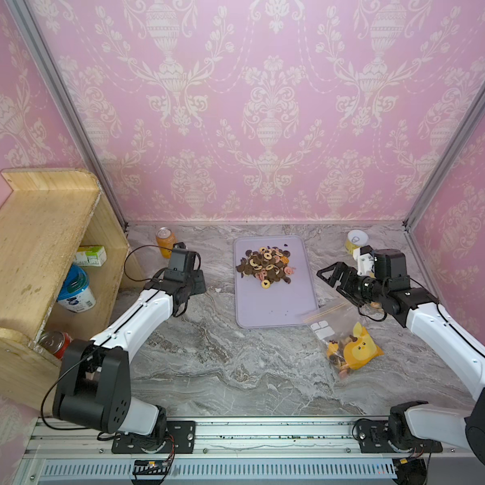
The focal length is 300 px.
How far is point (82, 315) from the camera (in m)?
0.74
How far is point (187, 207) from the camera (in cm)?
120.0
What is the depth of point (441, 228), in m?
1.08
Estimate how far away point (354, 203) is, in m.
1.19
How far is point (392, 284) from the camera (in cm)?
64.5
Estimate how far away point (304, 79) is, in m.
0.84
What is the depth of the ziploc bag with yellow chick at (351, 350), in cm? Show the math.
Opposite edges: (330, 364), (372, 336)
True size ≈ 14.7 cm
Apparent size = √((372 - 330)² + (364 - 336)²) = 50 px
Depth = focal length · true size / apparent size = 300 · 14.7 / 50 = 88.2 cm
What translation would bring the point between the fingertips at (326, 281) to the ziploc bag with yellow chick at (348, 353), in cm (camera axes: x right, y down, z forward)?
5.9, 20.3, -0.2
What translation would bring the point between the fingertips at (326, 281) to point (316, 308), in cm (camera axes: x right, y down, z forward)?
-0.1, 10.0, 13.1
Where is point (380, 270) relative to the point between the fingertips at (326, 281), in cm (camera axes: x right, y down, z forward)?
7.5, -4.1, -17.4
